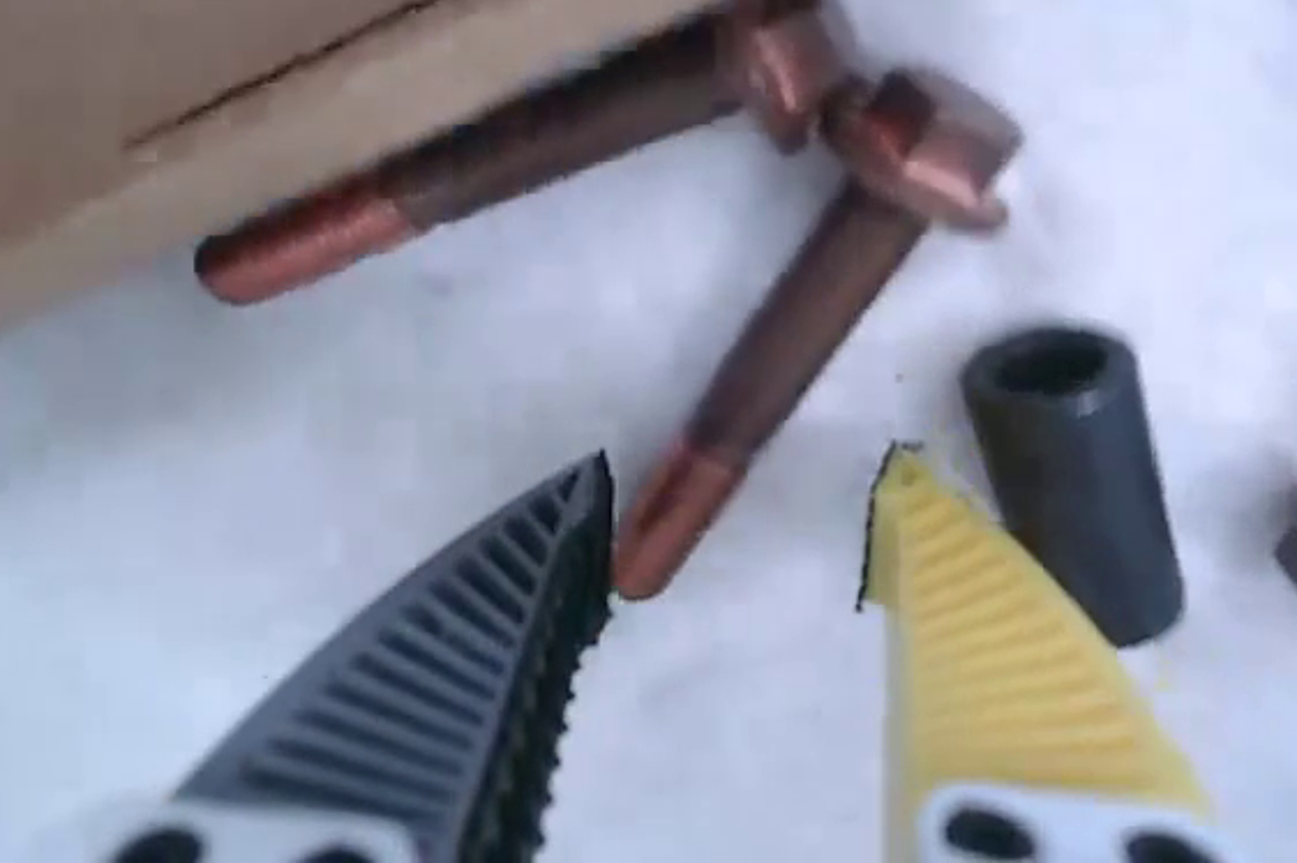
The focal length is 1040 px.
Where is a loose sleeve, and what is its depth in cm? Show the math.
Location: (1071, 478)
Edges: (997, 505), (1157, 470)
Size in the image = sqrt((1157 - 997)**2 + (505 - 470)**2) = 164 px
True size ~ 1.9 cm
Distance from the camera = focal length * true size / size in the image = 1040 * 1.9 / 164 = 12.0 cm
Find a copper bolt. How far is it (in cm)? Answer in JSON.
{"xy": [801, 321], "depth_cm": 12.1}
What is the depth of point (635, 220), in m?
0.129
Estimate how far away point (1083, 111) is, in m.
0.118
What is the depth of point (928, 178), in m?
0.103
